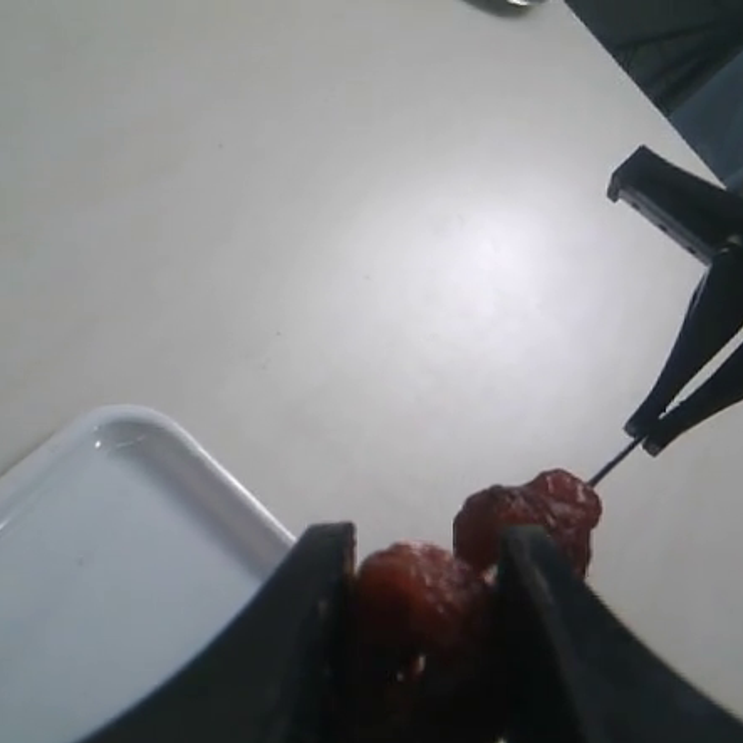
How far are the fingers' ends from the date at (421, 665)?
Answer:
From the fingertips, the distance to the date at (421, 665) comes to 16 millimetres.
